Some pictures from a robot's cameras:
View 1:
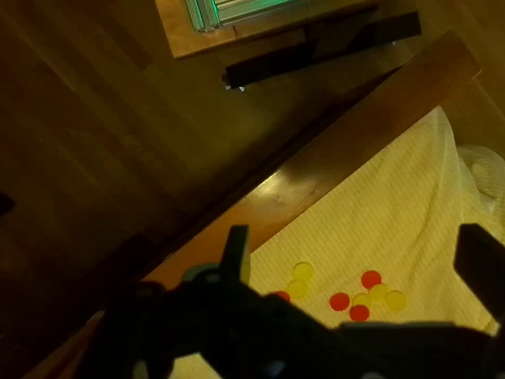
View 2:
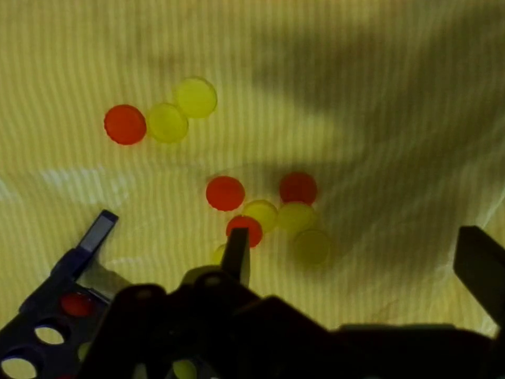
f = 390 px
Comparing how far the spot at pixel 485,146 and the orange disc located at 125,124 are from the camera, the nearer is the spot at pixel 485,146.
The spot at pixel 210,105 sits 0.31 metres from the camera.
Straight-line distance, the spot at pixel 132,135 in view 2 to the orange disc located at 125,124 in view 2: 0.01 metres.
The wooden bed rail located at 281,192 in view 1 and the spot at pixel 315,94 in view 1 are 0.86 metres apart.
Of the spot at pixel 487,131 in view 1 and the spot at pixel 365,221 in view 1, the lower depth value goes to the spot at pixel 365,221 in view 1.
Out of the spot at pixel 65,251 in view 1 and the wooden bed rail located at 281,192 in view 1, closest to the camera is the wooden bed rail located at 281,192 in view 1.
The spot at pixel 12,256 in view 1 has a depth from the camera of 1.50 metres.
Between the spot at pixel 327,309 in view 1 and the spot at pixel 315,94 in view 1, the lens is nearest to the spot at pixel 327,309 in view 1.
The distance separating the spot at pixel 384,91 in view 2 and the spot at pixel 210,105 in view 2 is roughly 0.13 metres.
